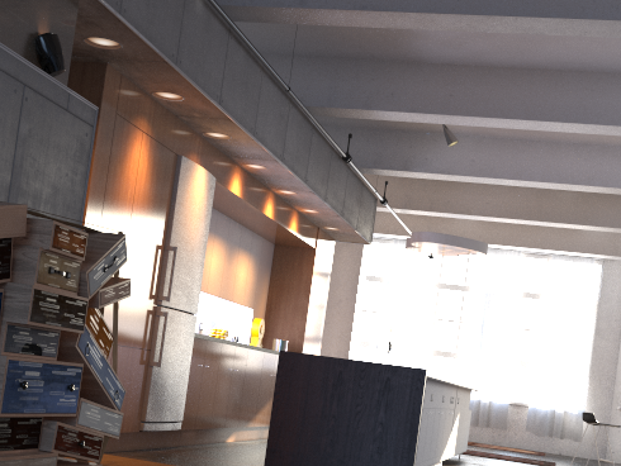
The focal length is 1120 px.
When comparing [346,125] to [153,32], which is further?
[346,125]

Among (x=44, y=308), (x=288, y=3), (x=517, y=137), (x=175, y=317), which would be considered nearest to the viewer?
(x=44, y=308)

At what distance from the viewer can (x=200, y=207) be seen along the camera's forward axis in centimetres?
967

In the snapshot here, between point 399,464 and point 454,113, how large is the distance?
4006 millimetres

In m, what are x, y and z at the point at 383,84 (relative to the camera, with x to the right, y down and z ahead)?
(0.70, -1.45, 11.26)

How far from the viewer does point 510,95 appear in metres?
11.0

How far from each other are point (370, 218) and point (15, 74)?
10.0 metres

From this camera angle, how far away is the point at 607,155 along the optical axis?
44.6ft

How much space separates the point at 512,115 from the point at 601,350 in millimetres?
11572

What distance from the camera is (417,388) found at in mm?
8413

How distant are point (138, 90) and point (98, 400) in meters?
3.63

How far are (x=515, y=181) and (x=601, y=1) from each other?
19.5 feet

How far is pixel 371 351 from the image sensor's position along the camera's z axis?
22467mm

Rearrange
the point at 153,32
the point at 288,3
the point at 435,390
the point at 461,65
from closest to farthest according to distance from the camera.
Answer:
the point at 153,32 → the point at 288,3 → the point at 435,390 → the point at 461,65

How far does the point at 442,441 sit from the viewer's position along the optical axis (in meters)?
11.5

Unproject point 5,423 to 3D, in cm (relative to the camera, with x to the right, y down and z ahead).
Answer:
(-117, 73, 421)

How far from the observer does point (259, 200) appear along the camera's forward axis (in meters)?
11.7

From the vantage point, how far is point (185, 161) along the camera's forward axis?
30.4 ft

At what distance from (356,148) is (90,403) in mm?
9652

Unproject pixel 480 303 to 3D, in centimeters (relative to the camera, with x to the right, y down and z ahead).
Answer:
(329, 138, 2202)

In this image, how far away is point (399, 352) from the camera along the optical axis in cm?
2218

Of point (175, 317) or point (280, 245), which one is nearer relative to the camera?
point (175, 317)

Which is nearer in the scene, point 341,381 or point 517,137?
point 341,381
